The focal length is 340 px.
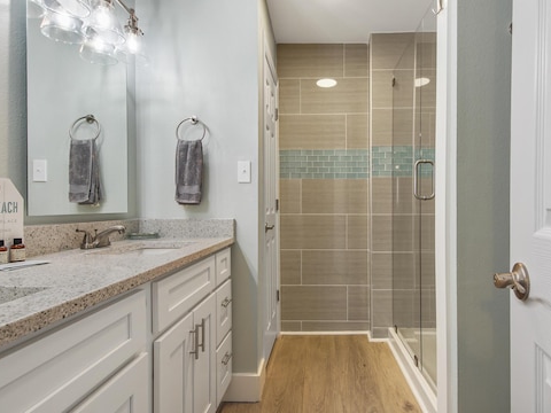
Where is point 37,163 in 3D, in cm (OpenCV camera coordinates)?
(-89, -16, 129)

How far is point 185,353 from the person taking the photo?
121cm

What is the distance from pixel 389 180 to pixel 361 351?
1.33 m

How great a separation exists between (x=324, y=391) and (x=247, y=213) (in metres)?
1.14

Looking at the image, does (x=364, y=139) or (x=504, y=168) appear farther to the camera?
(x=364, y=139)

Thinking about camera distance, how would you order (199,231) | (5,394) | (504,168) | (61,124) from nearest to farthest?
(5,394)
(504,168)
(61,124)
(199,231)

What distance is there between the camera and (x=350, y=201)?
2842mm

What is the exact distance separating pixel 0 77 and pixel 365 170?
2377 mm

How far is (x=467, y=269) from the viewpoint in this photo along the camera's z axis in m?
1.12

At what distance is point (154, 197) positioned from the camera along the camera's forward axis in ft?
6.35

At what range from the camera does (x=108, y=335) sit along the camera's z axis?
0.78 metres

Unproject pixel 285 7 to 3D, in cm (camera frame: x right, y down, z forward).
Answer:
(7, -139, 235)

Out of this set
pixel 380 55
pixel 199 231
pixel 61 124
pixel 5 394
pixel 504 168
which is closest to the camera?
pixel 5 394

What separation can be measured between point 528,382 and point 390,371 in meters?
1.75

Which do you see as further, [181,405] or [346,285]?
[346,285]

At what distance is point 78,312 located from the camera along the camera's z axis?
653mm

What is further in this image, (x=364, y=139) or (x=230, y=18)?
(x=364, y=139)

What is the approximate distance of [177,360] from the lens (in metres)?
1.13

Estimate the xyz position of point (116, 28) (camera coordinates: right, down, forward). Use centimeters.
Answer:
(-75, -84, 161)

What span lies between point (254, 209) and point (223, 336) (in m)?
0.67

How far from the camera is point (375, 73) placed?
106 inches

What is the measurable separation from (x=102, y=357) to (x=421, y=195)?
1.93 m

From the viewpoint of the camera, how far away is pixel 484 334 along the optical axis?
1.12 metres
